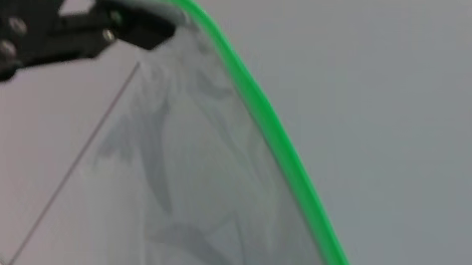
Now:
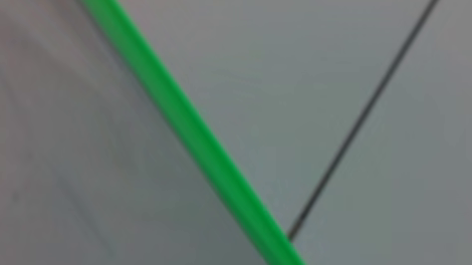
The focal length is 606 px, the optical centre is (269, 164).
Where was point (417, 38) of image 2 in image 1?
out of view
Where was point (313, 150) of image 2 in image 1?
out of view
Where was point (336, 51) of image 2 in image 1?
out of view
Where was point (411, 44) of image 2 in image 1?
out of view
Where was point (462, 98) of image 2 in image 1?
out of view
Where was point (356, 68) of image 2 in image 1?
out of view
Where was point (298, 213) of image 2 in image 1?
out of view
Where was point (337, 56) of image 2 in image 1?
out of view
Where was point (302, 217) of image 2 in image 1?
out of view
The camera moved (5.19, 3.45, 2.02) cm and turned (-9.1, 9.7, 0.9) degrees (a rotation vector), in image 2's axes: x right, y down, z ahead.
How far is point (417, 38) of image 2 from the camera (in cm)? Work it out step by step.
Match in image 1: out of view, so can't triangulate
Depth ≈ 38.1 cm
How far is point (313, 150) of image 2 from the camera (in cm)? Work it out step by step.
Match in image 1: out of view, so can't triangulate
Depth ≈ 39.1 cm
